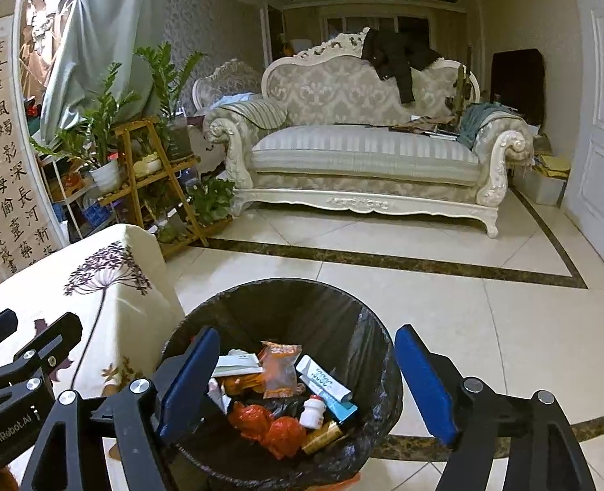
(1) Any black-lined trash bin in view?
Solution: Yes
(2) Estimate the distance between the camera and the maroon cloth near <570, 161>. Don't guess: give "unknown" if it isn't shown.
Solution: unknown
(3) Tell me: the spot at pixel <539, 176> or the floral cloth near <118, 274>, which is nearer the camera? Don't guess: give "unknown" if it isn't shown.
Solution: The floral cloth near <118, 274>
